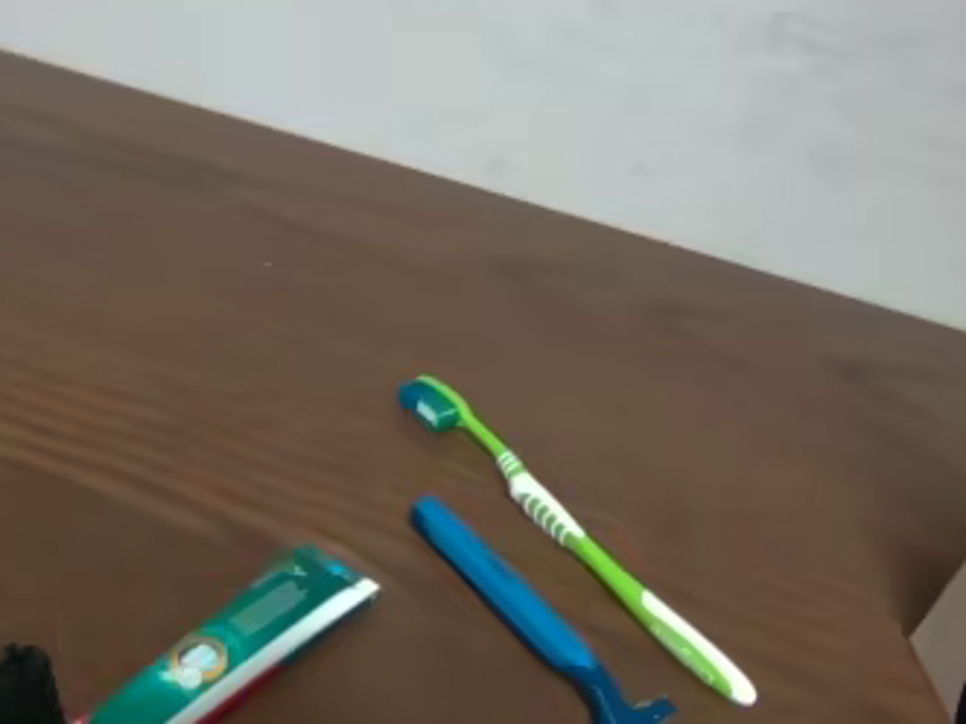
Q1. From the camera's view, which way would the teal toothpaste tube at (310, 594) have to be slid to move it away from the gripper, left or right?
A1. left

Q2. If you stood beside the camera facing the same way as the lens, which side is the teal toothpaste tube on, left or right?
A2. left

